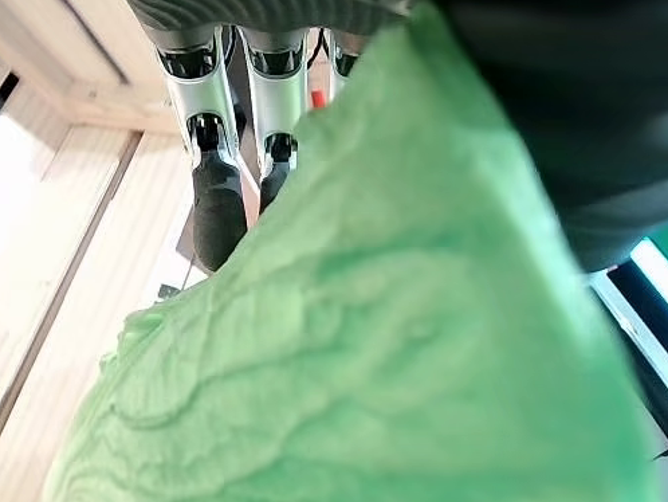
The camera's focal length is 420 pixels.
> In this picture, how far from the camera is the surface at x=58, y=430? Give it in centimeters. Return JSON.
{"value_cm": 30}
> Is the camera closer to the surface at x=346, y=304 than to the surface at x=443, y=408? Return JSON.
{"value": false}
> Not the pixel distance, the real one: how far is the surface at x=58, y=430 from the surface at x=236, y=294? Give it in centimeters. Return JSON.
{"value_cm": 29}
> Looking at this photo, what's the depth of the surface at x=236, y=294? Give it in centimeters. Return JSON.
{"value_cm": 11}
